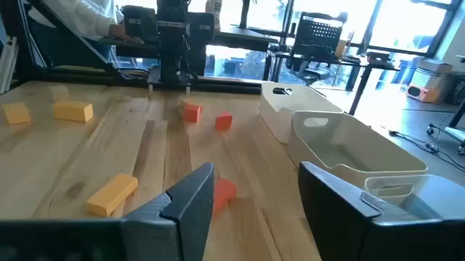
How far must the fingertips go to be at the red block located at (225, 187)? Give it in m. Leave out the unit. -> 0.233
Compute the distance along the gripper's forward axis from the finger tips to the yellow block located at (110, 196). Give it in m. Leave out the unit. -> 0.145
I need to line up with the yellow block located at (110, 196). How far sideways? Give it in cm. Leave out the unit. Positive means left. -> +16.5
